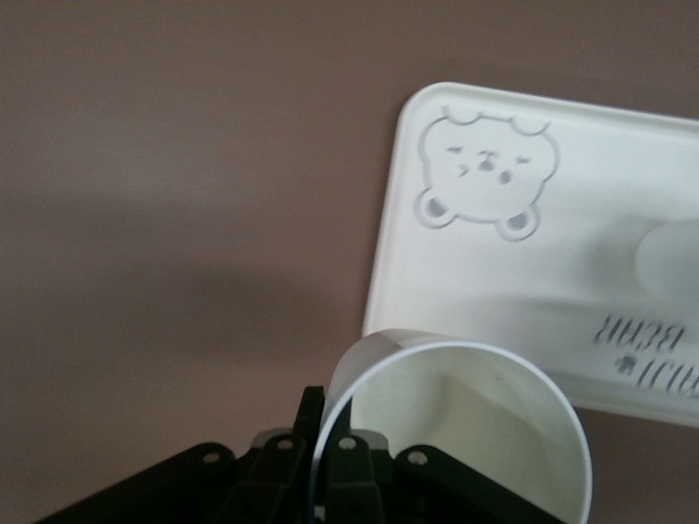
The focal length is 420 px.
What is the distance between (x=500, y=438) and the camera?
171mm

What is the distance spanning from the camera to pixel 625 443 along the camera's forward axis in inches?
13.34

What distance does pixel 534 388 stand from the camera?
14.8 centimetres

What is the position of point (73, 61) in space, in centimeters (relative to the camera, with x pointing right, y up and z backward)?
(-21.3, 15.7, -32.0)

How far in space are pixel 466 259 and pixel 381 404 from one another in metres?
0.167

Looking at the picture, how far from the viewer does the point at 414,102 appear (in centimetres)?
30.2

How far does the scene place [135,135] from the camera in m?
0.325

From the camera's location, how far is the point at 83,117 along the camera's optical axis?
1.067 feet

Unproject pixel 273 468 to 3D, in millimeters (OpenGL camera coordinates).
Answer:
(-20, -50, -104)

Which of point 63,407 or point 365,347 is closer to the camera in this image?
point 365,347

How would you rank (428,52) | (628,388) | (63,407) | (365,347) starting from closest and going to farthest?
1. (365,347)
2. (428,52)
3. (628,388)
4. (63,407)

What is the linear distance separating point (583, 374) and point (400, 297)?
6.24 inches

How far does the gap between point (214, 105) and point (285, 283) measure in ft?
0.480

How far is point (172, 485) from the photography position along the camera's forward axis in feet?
0.324

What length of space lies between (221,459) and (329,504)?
37 millimetres

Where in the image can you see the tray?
(611, 186)

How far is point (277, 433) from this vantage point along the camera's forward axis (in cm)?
12.5

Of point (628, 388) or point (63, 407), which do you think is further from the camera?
point (63, 407)
